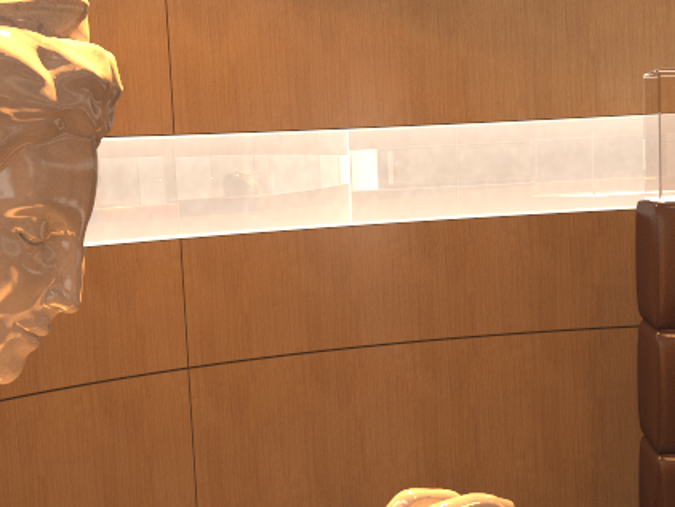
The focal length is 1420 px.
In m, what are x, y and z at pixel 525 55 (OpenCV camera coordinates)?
(0.80, -0.84, 6.21)

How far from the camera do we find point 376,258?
6060mm

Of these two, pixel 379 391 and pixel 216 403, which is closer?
pixel 216 403

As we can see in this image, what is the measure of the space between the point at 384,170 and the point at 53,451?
1873 mm

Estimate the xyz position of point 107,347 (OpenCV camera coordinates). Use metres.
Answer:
(-0.88, 0.36, 5.37)

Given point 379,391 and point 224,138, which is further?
point 379,391

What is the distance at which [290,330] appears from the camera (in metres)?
5.89

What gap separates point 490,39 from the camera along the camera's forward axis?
6.17 meters

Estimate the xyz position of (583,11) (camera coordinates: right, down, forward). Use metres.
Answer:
(1.04, -1.02, 6.23)

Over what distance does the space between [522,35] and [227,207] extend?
4.94 feet

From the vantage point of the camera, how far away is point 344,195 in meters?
6.00

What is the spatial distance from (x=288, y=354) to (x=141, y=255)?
0.81 metres

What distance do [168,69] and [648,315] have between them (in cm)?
210

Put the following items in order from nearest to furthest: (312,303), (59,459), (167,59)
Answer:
1. (59,459)
2. (167,59)
3. (312,303)

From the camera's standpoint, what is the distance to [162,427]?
18.2ft

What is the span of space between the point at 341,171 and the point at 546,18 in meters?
1.12

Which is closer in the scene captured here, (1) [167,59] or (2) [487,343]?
(1) [167,59]

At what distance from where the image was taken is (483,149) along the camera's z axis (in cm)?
619

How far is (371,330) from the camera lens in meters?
6.06

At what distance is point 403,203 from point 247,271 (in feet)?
2.55

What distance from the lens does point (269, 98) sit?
229 inches

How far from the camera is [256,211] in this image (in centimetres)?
580

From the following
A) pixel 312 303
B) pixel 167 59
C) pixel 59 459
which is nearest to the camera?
pixel 59 459
